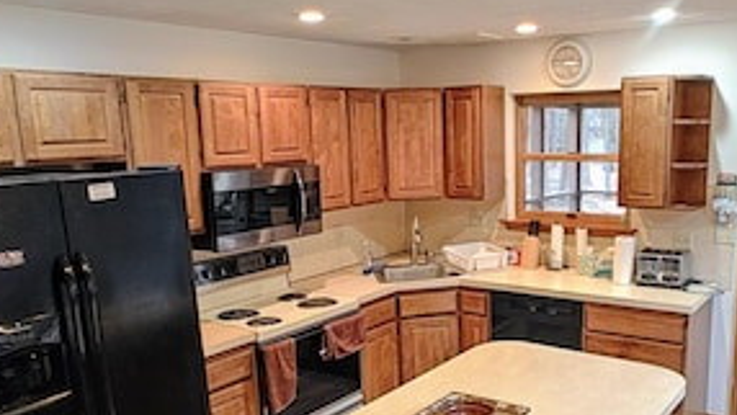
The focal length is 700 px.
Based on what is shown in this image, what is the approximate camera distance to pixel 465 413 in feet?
7.04

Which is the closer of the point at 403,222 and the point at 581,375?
the point at 581,375

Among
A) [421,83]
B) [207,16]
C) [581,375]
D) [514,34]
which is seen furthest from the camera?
[421,83]

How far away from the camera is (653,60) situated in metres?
4.09

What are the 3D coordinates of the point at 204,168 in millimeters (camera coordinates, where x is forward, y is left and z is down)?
(3634, 787, -178)

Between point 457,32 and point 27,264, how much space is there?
2.65 metres

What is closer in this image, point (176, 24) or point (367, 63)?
point (176, 24)

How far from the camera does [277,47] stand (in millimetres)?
4338

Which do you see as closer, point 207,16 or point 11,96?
point 11,96

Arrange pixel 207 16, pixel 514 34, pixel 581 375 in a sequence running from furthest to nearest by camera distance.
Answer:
pixel 514 34 → pixel 207 16 → pixel 581 375

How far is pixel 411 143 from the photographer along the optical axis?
15.6ft

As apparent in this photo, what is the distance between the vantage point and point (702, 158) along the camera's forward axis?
3.95 meters

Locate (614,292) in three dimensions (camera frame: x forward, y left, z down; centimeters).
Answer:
(387, -144, 49)

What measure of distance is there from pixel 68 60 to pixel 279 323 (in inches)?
61.0

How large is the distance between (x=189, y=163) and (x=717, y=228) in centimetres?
298

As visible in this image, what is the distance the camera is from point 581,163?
14.9ft

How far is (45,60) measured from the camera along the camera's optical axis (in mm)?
3348

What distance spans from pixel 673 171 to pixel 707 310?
2.76ft

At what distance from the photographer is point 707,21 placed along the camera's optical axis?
12.6 feet

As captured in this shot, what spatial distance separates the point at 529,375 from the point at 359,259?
250 cm

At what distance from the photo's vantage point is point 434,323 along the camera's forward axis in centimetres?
440

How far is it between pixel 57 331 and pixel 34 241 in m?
0.33

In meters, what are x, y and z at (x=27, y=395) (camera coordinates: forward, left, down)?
(2.54, 1.16, 0.66)
